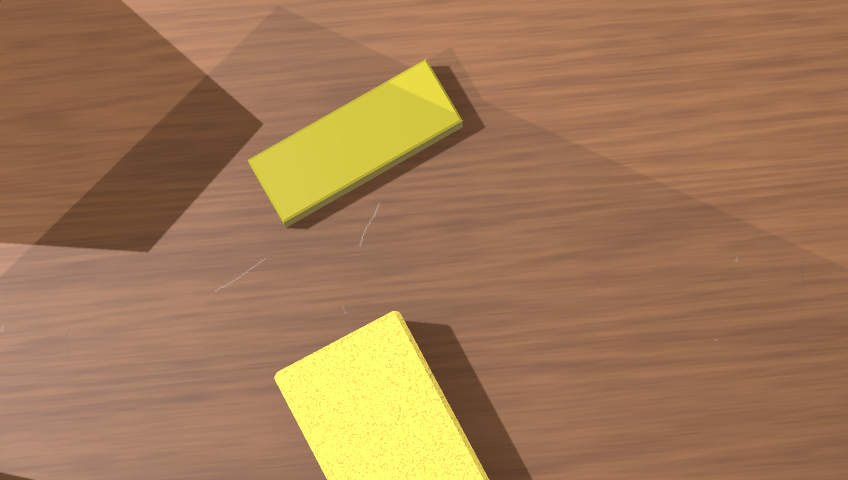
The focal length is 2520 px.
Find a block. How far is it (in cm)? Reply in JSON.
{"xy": [355, 143], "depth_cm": 102.7}
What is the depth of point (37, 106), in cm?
104.7
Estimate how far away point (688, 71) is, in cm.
104.7
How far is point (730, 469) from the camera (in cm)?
102.3
